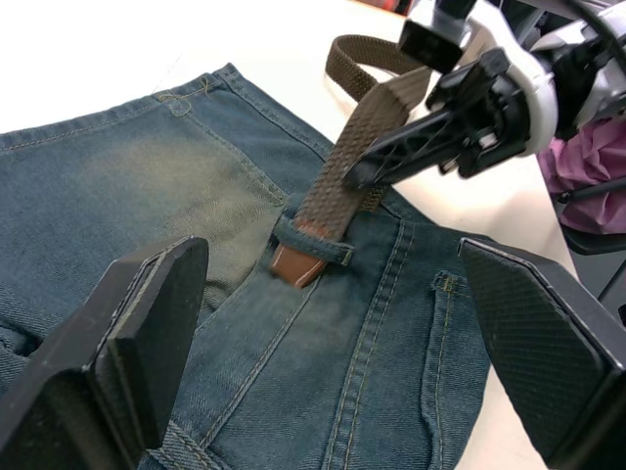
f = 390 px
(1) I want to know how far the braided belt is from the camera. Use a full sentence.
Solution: In camera coordinates, the braided belt has a depth of 253 mm.
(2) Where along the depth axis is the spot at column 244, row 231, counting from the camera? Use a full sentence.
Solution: The spot at column 244, row 231 has a depth from the camera of 272 mm.
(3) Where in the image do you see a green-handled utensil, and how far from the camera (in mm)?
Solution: This image doesn't seem to have a green-handled utensil in it.
